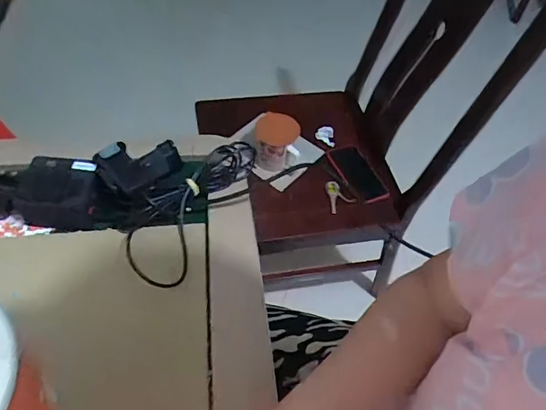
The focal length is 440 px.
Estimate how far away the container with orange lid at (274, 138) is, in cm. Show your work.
Edge pixels: (276, 112), (276, 171)
True size: about 13.4 cm
Apparent size = 171 - 112 = 59 px
Depth = focal length * true size / apparent size = 440 * 13.4 / 59 = 99.9 cm
